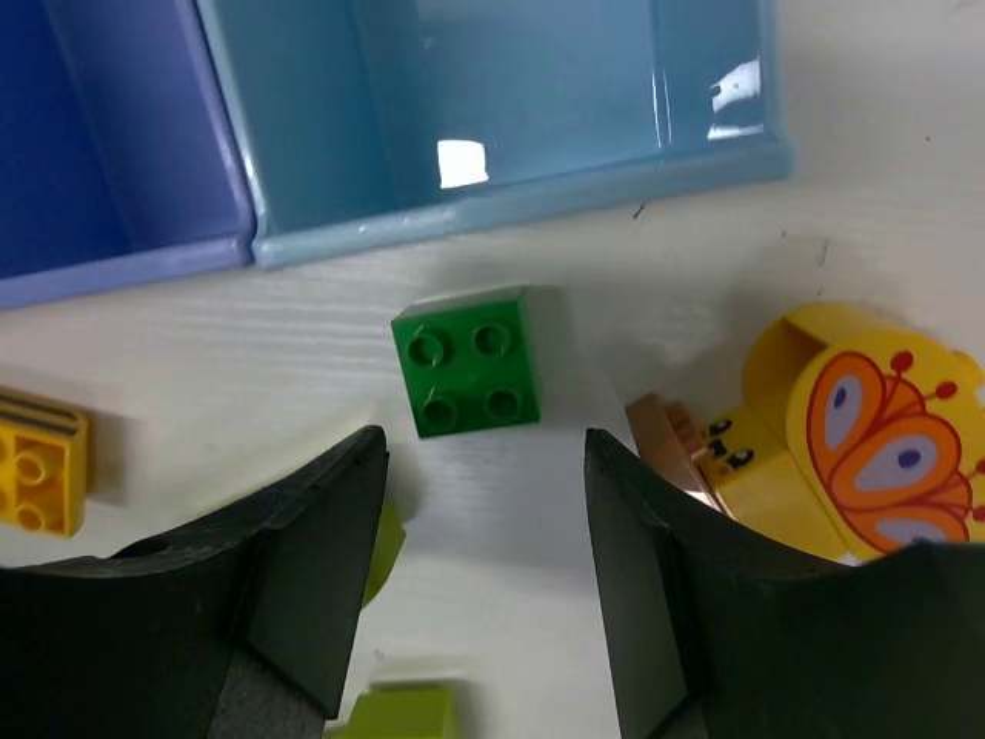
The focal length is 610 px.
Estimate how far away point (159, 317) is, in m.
0.17
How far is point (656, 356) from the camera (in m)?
0.16
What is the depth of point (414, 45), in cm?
14.2
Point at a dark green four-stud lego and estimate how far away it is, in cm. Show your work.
Position in the image: (464, 347)
Edge pixels: (456, 298), (476, 429)
Size in pixels = √((476 − 456)² + (429 − 298)²) = 133 px
Real size ≈ 3.3 cm
Depth = focal length × real size / size in pixels = 610 × 3.3 / 133 = 15.1 cm
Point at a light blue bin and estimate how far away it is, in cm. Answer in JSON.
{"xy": [394, 122], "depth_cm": 14.7}
